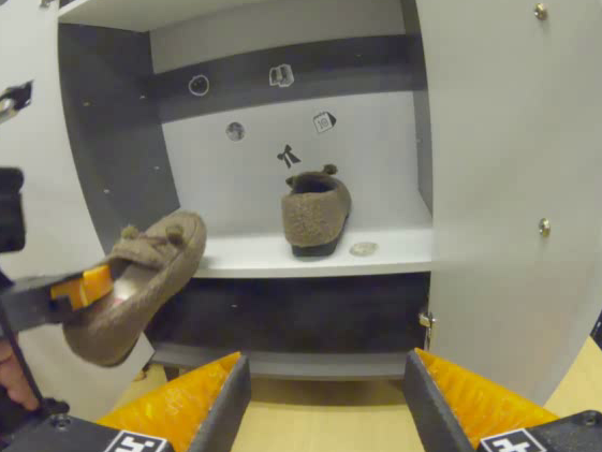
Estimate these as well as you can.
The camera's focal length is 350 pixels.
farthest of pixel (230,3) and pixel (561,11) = pixel (230,3)
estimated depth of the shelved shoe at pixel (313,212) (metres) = 0.395
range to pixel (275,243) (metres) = 0.476
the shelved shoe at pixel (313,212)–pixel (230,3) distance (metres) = 0.471
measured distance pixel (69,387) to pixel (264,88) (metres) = 0.632
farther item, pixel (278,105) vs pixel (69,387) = pixel (278,105)
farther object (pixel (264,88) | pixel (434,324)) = pixel (264,88)
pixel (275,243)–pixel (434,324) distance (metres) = 0.244
